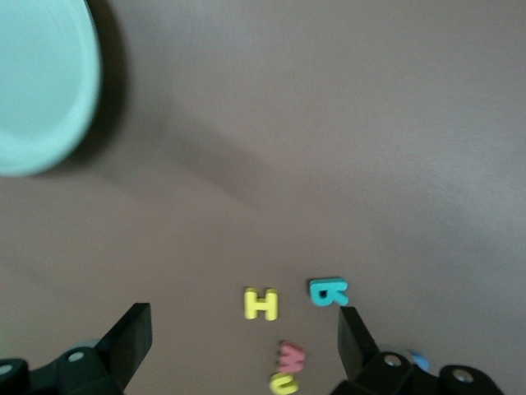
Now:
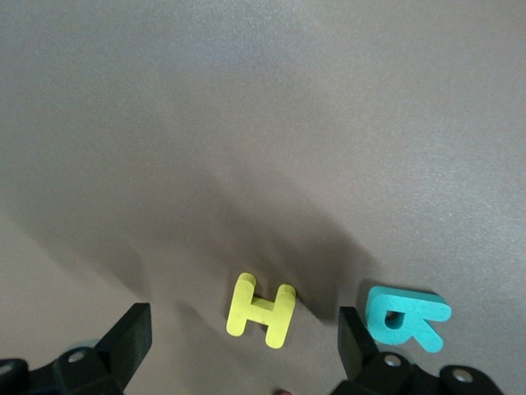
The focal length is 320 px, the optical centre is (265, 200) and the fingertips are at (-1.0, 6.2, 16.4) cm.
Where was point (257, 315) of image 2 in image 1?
[259, 306]
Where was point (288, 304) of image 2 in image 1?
[273, 298]
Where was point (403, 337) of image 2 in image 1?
[329, 301]
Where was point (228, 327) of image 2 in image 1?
[245, 315]
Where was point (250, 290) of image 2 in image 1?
[253, 296]
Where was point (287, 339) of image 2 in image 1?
[278, 315]
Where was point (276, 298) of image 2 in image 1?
[267, 296]
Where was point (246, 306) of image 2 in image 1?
[253, 303]
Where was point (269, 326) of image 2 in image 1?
[267, 310]
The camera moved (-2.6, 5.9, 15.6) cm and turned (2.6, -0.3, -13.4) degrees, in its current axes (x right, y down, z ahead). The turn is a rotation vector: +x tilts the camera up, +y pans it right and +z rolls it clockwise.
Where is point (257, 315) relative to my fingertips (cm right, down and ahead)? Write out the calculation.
Match in image 1: (259, 306)
Lens distortion: small
Without the rotation = (259, 306) rotated by (-2.6, 0.3, 13.4) degrees = (234, 318)
Parallax in x = 234 - 257 = -23 px
Pixels from centre = 234 - 265 = -31 px
Depth = (focal length * move right - pixels from centre * move ahead) / parallax = (320 * (-2.6) - (-31) * 15.6) / (-23) = (-832 - (-483.6)) / (-23) = -348.4 / (-23) = 15.1 cm
Right of the camera = (x - centre x) * depth / focal length = (257 - 265) * 15.1 / 320 = -0.4 cm
Down from the camera = (y - centre y) * depth / focal length = (315 - 200) * 15.1 / 320 = 5.4 cm
From the fingertips = (right, down, depth) - fingertips = (-0.4, 5.4, 15.1) - (-1.0, 6.2, 16.4) = (0.6, -0.8, -1.3) cm
Is that point where the fingertips would close? yes
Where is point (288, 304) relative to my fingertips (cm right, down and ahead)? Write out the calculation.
Match in image 1: (273, 298)
Lens distortion: small
Without the rotation = (273, 298) rotated by (-2.6, 0.3, 13.4) degrees = (250, 313)
Parallax in x = 250 - 288 = -38 px
Pixels from centre = 250 - 265 = -15 px
Depth = (focal length * move right - pixels from centre * move ahead) / parallax = (320 * (-2.6) - (-15) * 15.6) / (-38) = (-832 - (-234)) / (-38) = -598 / (-38) = 15.7 cm
Right of the camera = (x - centre x) * depth / focal length = (288 - 265) * 15.7 / 320 = 1.1 cm
Down from the camera = (y - centre y) * depth / focal length = (304 - 200) * 15.7 / 320 = 5.1 cm
From the fingertips = (right, down, depth) - fingertips = (1.1, 5.1, 15.7) - (-1.0, 6.2, 16.4) = (2.1, -1.1, -0.7) cm
Is that point where the fingertips would close? maybe
